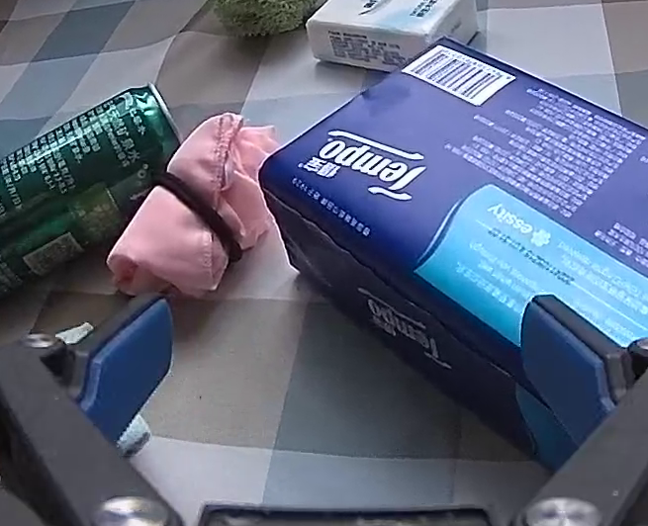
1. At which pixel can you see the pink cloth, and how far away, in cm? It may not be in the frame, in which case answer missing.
column 200, row 208, 28.3 cm
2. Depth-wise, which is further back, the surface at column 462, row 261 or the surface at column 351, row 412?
The surface at column 351, row 412
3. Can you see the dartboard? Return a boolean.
False
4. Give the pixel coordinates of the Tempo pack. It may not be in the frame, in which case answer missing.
column 531, row 208
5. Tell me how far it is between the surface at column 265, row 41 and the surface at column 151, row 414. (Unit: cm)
Roughly 23.2 cm
